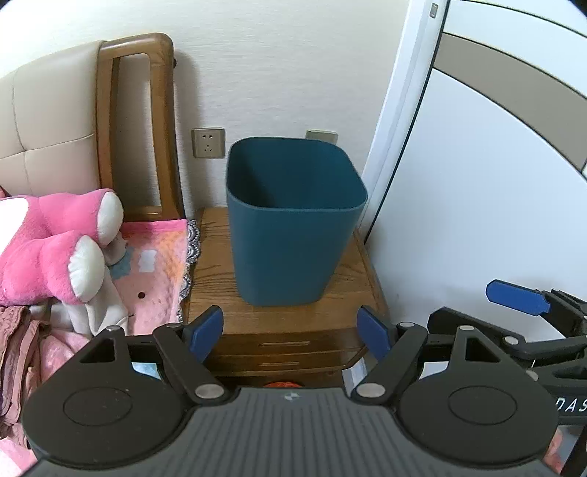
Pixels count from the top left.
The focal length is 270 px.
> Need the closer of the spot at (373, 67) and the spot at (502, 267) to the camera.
The spot at (502, 267)
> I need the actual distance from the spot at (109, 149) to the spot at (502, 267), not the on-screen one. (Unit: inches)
Approximately 30.8 inches
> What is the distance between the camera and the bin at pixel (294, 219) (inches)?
Approximately 14.3 inches
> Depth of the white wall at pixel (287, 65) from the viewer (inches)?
Approximately 19.6 inches
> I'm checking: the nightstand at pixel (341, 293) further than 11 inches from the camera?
Yes
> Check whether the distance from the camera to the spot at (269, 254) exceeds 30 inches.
No
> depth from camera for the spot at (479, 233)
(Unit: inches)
Approximately 15.7 inches
